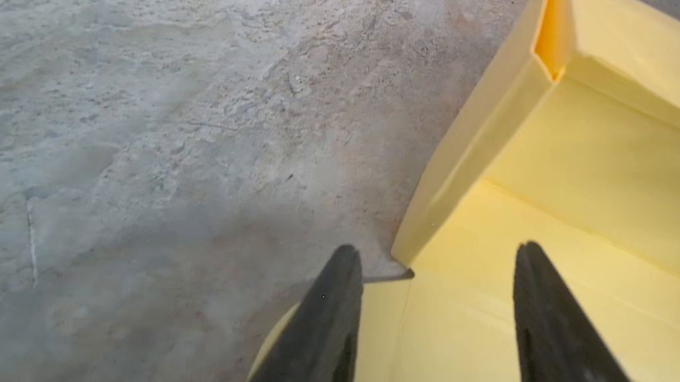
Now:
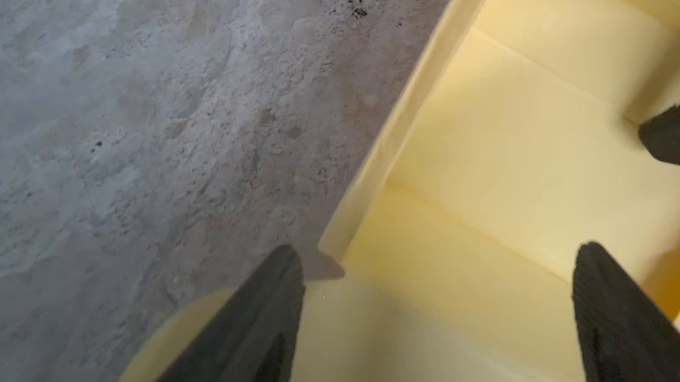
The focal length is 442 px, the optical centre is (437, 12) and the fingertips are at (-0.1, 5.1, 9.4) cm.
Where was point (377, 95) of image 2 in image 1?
[474, 15]
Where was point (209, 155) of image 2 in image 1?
[339, 6]
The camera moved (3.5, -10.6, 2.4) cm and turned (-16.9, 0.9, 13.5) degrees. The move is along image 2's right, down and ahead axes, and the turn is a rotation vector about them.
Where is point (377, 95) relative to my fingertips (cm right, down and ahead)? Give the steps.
Same point in image 1: (474, 15)
Lens distortion: small
With the camera's turn undone = (474, 15) rotated by (16.9, -0.9, -13.5) degrees = (452, -126)
Disparity in y = -126 − 95 = -221 px
Pixels from centre = -126 − 12 = -138 px
Depth = (focal length × move down − pixels from centre × move ahead) ÷ disparity = (442 × (-10.6) − (-138) × 2.4) ÷ (-221) = (-4685.2 − (-331.2)) ÷ (-221) = -4354 ÷ (-221) = 19.7 cm
Right of the camera ≈ -2.7 cm
Down from the camera ≈ 3.4 cm
From the fingertips = (right, down, depth) − fingertips = (-2.7, 3.4, 19.7) − (-0.1, 5.1, 9.4) = (-2.6, -1.7, 10.3) cm
Between the fingers? no
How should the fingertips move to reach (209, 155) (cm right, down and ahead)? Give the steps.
Same point in image 1: (339, 6)
Lens distortion: small
With the camera's turn undone = (339, 6) rotated by (16.9, -0.9, -13.5) degrees = (313, -102)
Disparity in y = -102 − 155 = -257 px
Pixels from centre = -102 − 12 = -114 px
Depth = (focal length × move down − pixels from centre × move ahead) ÷ disparity = (442 × (-10.6) − (-114) × 2.4) ÷ (-257) = (-4685.2 − (-273.6)) ÷ (-257) = -4411.6 ÷ (-257) = 17.2 cm
Right of the camera ≈ -8.8 cm
Down from the camera ≈ 5.2 cm
From the fingertips = (right, down, depth) − fingertips = (-8.8, 5.2, 17.2) − (-0.1, 5.1, 9.4) = (-8.7, 0.1, 7.8) cm
Between the fingers? no
